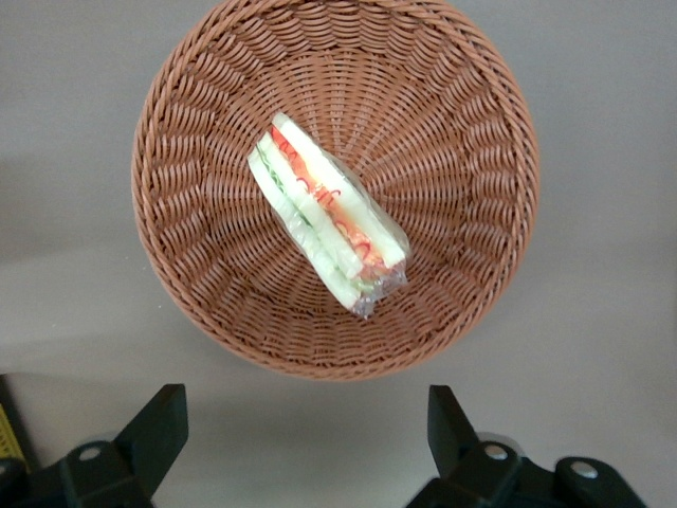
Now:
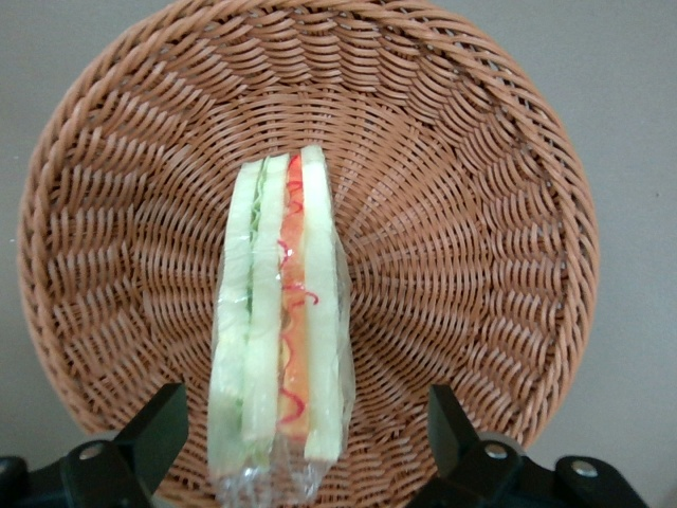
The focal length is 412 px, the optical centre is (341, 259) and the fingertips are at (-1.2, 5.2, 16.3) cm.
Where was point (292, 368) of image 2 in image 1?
[350, 232]
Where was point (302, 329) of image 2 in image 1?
[340, 210]
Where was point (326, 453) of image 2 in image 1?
[396, 257]
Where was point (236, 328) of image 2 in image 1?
[308, 237]
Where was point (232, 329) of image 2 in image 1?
[306, 239]
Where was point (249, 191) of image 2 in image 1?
[261, 168]
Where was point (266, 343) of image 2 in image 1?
[327, 230]
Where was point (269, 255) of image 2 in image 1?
[298, 190]
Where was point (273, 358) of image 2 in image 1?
[337, 235]
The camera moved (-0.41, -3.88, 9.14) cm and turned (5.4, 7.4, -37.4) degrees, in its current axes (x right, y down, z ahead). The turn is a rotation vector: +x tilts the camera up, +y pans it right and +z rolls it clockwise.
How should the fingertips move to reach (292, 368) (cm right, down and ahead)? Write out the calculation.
Same point in image 1: (350, 232)
Lens distortion: small
Corrected for the turn = (350, 232) rotated by (-5.4, -7.4, 37.4) degrees = (303, 262)
Shift in y = 262 − 368 = -106 px
Pixels from centre = 262 − 259 = 3 px
Depth = (focal length × move down − pixels from centre × move ahead) ÷ shift = (412 × (-3.88) − 3 × 9.14) ÷ (-106) = (-1598.56 − 27.42) ÷ (-106) = -1625.98 ÷ (-106) = 15.3 cm
Right of the camera = (x − centre x) × depth ÷ focal length = (292 − 341) × 15.3 ÷ 412 = -1.8 cm
Down from the camera = (y − centre y) × depth ÷ focal length = (368 − 259) × 15.3 ÷ 412 = 4.0 cm
From the fingertips = (right, down, depth) − fingertips = (-1.8, 4.0, 15.3) − (-1.2, 5.2, 16.3) = (-0.6, -1.2, -1.0) cm
Between the fingers? maybe
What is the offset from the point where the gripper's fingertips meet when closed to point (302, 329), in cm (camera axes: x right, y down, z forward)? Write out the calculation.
Same point in image 1: (340, 210)
Lens distortion: small
Corrected for the turn = (340, 210) rotated by (-5.4, -7.4, 37.4) degrees = (308, 239)
Shift in y = 239 − 329 = -90 px
Pixels from centre = 239 − 259 = -20 px
Depth = (focal length × move down − pixels from centre × move ahead) ÷ shift = (412 × (-3.88) − (-20) × 9.14) ÷ (-90) = (-1598.56 − (-182.8)) ÷ (-90) = -1415.76 ÷ (-90) = 15.7 cm
Right of the camera = (x − centre x) × depth ÷ focal length = (302 − 341) × 15.7 ÷ 412 = -1.5 cm
Down from the camera = (y − centre y) × depth ÷ focal length = (329 − 259) × 15.7 ÷ 412 = 2.7 cm
From the fingertips = (right, down, depth) − fingertips = (-1.5, 2.7, 15.7) − (-1.2, 5.2, 16.3) = (-0.3, -2.5, -0.6) cm
Between the fingers? no
